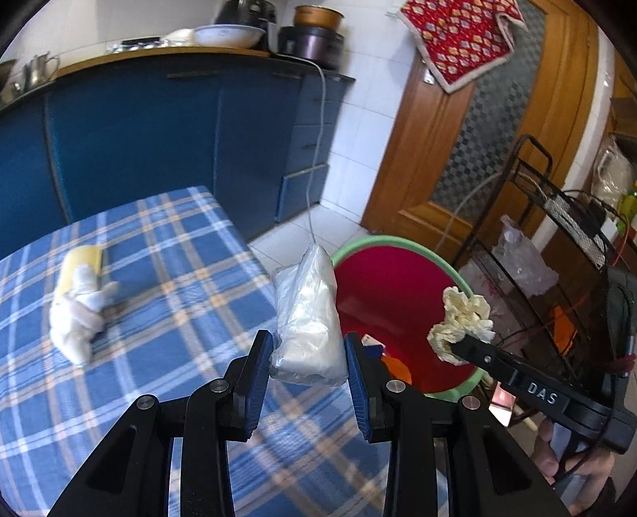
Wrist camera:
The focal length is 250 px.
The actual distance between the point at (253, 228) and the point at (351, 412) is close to 1.00 m.
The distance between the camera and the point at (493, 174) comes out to 0.91 m.
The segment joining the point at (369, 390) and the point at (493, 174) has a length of 1.22 m.
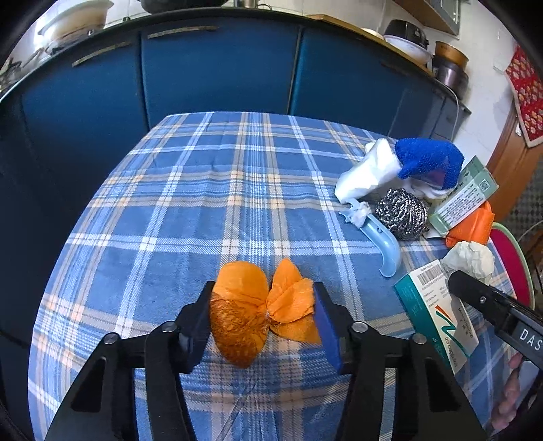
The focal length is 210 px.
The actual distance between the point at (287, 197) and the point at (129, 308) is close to 0.16 m.
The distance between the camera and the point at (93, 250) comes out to 0.13 m.
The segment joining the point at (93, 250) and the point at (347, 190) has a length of 0.23 m.
